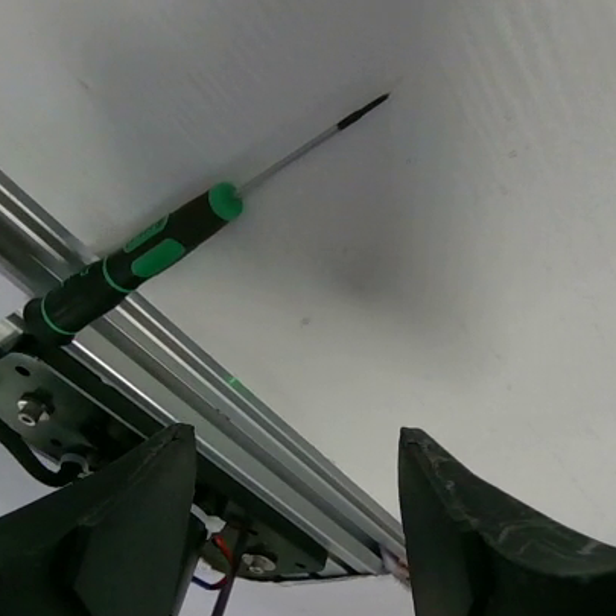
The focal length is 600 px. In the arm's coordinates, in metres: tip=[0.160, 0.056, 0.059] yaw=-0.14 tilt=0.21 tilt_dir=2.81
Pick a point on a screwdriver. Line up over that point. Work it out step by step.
Screwdriver: pixel (102, 285)
Going straight down, the gripper lands at: (335, 297)
Gap right in the picture: about -0.072 m
Gap up in the picture: about 0.002 m
Picture right, in the arm's axes = (cos(yaw), sin(yaw)) = (cos(-0.14), sin(-0.14)) = (0.990, -0.140)
Picture up, in the arm's axes = (-sin(yaw), cos(yaw)) = (0.140, 0.990)
Move = gap right * picture right + gap up * picture up = -0.072 * (0.990, -0.140) + 0.002 * (0.140, 0.990) = (-0.071, 0.012) m
New position = tip + move = (0.160, 0.056) + (-0.071, 0.012) = (0.089, 0.068) m
Length of the move = sqrt((-0.071)^2 + 0.012^2) = 0.072 m
Lined up already (within 0.02 m)? 0.072 >= 0.02, so no
